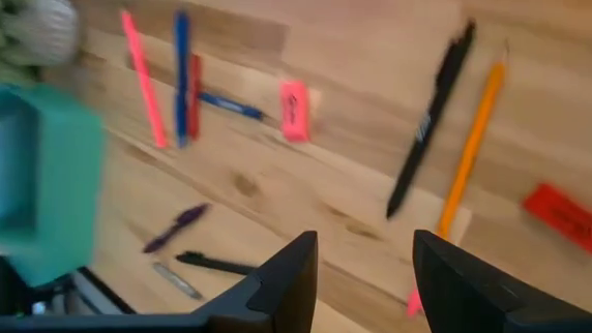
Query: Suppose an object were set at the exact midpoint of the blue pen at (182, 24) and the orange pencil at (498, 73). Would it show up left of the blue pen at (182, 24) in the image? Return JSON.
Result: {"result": "no"}
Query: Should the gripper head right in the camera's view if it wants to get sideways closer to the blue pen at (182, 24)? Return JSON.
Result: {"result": "no"}
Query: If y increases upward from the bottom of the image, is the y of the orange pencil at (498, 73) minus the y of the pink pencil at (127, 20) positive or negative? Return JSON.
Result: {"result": "negative"}
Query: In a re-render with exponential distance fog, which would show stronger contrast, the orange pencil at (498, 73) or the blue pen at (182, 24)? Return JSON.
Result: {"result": "the orange pencil"}
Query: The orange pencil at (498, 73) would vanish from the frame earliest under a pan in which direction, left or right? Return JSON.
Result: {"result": "left"}
